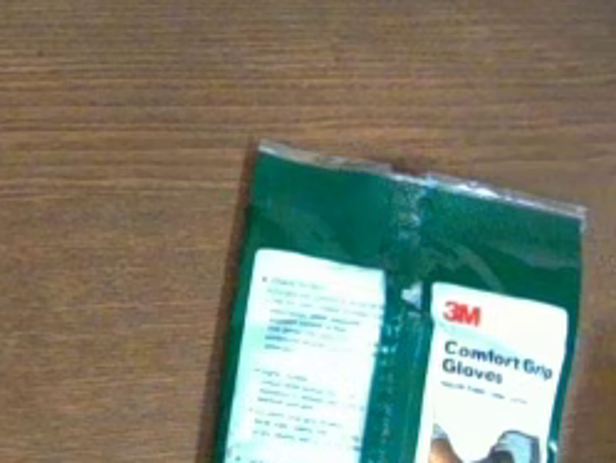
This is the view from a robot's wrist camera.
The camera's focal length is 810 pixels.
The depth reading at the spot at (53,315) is 30.1 cm.
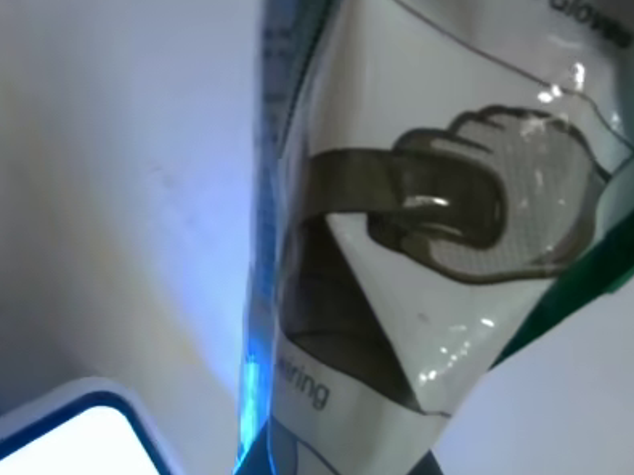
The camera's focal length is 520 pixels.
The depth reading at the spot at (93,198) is 24.4 cm.
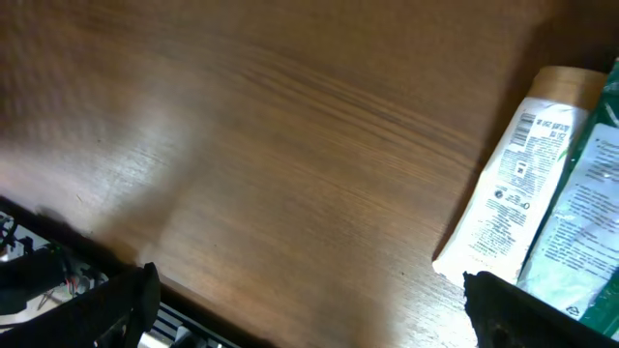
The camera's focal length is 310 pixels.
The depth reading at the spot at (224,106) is 37.4 cm.
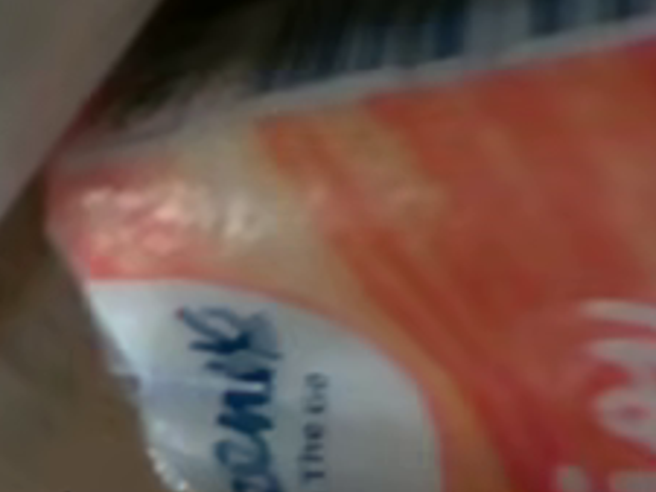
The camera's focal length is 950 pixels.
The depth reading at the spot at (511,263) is 5.8 cm.
